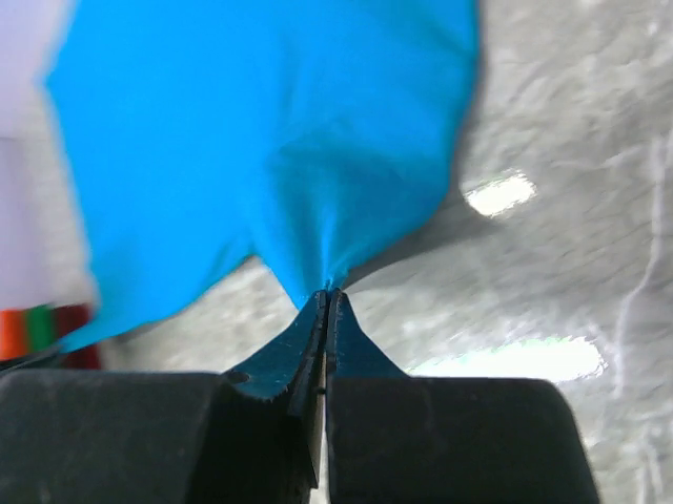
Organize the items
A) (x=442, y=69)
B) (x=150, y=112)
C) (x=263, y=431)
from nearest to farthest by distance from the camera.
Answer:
(x=263, y=431), (x=442, y=69), (x=150, y=112)

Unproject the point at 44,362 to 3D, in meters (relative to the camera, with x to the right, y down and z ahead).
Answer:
(-0.364, 0.137, 0.495)

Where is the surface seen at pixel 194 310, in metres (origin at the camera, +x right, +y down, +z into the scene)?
(-0.150, 0.060, 0.411)

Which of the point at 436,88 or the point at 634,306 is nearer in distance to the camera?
the point at 634,306

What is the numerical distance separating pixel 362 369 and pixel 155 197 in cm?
42.1

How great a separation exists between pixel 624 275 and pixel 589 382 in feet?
0.171

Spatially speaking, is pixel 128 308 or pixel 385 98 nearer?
pixel 385 98

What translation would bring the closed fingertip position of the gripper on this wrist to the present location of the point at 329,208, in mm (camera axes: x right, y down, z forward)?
(-4, -43, 93)

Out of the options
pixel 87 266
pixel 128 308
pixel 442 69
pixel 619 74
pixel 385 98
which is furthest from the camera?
pixel 87 266

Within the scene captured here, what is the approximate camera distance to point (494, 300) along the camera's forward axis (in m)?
0.213

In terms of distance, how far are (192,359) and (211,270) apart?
111mm

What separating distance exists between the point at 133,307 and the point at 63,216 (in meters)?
0.275

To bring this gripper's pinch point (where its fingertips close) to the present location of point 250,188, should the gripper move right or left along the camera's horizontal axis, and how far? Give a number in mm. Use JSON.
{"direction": "left", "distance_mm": 67}

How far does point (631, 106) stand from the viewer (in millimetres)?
167

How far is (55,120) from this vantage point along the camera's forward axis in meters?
0.625

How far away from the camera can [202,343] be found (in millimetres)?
407

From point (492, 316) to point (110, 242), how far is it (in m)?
0.495

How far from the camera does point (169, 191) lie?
16.40 inches

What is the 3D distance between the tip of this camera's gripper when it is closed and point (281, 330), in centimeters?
18.9

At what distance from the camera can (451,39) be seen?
21.1cm

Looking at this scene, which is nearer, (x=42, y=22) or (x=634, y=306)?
(x=634, y=306)

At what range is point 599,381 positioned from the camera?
0.606 ft

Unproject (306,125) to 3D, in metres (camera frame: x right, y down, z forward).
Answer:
(-0.026, -0.084, 0.280)

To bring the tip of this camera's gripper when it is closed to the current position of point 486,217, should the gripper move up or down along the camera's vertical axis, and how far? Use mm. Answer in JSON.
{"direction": "up", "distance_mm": 35}

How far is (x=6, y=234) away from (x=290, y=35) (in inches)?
31.01

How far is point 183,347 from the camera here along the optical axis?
434mm

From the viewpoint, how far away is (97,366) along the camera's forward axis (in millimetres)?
595
